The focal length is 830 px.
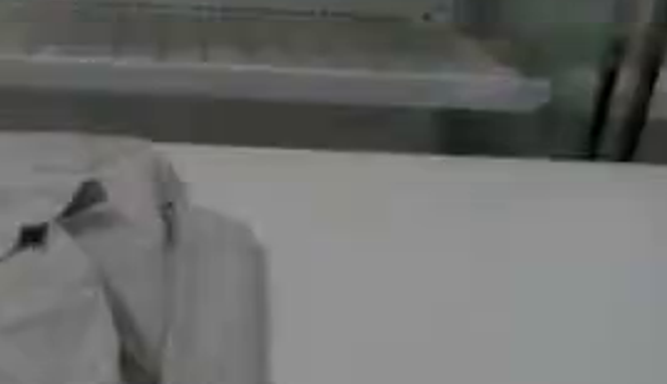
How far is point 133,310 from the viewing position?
29.8cm

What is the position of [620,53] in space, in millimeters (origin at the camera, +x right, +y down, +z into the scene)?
(305, -146, 1011)

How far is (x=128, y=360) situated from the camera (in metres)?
0.266

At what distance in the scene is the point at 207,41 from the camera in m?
1.156

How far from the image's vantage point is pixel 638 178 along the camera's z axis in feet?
1.791

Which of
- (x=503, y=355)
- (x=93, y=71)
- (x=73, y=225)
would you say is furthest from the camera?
(x=93, y=71)

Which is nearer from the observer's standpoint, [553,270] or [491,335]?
[491,335]

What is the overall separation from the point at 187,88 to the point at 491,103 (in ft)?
1.260

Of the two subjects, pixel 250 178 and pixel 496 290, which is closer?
pixel 496 290

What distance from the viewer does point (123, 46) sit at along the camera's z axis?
108.5cm

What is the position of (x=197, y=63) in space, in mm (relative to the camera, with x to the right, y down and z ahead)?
(-170, -158, 1035)

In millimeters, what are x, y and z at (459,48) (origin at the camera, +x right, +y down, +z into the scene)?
(168, -198, 1259)

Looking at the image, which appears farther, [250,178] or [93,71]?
[93,71]

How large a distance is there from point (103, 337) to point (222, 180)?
7.75 inches

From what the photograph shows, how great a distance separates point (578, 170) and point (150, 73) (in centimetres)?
60.7

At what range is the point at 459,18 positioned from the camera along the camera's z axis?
143.2cm

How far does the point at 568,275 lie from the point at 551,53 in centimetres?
82.4

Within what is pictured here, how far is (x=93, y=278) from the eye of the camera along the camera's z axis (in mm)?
305

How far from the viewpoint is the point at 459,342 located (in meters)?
0.315

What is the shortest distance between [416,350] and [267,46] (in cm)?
89.7

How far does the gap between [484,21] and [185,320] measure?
1.192 meters

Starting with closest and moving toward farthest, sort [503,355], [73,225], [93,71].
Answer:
[503,355]
[73,225]
[93,71]

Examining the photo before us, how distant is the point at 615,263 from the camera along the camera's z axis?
40.9 cm
